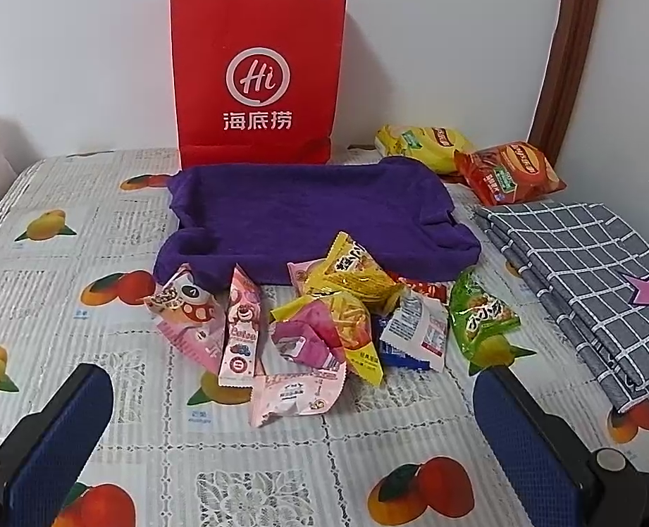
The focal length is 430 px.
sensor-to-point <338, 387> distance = 0.31m
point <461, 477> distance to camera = 0.29m
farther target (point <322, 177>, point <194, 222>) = Point <322, 177>
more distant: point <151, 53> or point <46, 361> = Point <151, 53>
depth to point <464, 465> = 0.30m
